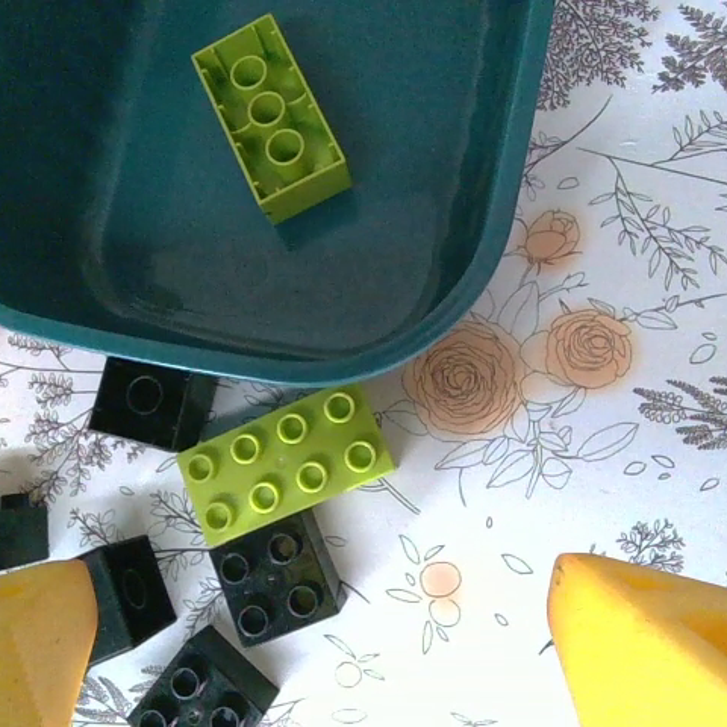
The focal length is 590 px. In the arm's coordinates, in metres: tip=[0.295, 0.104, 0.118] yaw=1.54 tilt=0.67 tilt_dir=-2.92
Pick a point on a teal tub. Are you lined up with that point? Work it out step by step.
Teal tub: pixel (462, 288)
Going straight down, the gripper lands at: (381, 535)
Gap right in the picture ≈ 0.027 m
Gap up in the picture ≈ 0.060 m
Picture right, in the arm's axes = (cos(yaw), sin(yaw)) = (cos(1.54), sin(1.54)) = (0.031, 1.000)
Picture up, in the arm's axes = (-sin(yaw), cos(yaw)) = (-1.000, 0.031)
Move = gap right × picture right + gap up × picture up = 0.027 × (0.031, 1.000) + 0.060 × (-1.000, 0.031) = (-0.059, 0.029) m
New position = tip + move = (0.295, 0.104) + (-0.059, 0.029) = (0.236, 0.133) m
Length of the move = √((-0.059)² + 0.029²) = 0.066 m
Lined up (within 0.02 m)? 0.066 ≥ 0.02, so no
